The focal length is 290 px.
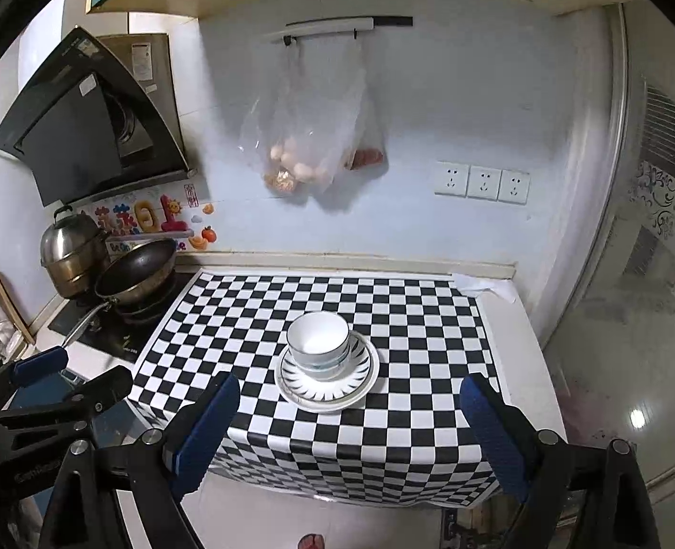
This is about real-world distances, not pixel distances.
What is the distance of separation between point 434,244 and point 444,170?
0.726 feet

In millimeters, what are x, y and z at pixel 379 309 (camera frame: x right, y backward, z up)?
(105, -720, -87)

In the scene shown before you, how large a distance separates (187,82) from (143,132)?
0.18m

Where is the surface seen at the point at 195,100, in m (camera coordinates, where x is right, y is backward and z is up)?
(-0.396, -0.636, 0.486)

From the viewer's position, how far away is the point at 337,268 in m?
0.88

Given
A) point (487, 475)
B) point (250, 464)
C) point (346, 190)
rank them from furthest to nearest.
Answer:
point (346, 190) > point (250, 464) > point (487, 475)

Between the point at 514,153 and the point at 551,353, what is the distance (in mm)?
563

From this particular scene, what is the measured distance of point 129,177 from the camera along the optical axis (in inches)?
27.86

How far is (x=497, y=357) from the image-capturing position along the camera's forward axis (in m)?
0.57

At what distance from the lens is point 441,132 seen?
24.00 inches

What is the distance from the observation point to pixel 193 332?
688mm

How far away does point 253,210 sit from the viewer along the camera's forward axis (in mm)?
827

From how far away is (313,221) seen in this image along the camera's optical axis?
0.82 metres

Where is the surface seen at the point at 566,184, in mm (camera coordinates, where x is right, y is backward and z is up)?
(533, -508, 223)

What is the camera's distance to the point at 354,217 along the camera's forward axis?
79.1cm

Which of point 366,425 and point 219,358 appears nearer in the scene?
point 366,425

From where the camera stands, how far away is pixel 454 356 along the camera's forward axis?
583 mm

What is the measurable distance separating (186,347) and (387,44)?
862 mm

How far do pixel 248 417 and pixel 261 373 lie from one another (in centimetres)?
10.9

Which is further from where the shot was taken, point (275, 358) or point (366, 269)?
point (366, 269)

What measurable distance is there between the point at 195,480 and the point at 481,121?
76.9 centimetres

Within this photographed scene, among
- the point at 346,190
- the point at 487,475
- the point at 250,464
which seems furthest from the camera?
the point at 346,190

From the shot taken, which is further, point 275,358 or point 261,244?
point 261,244
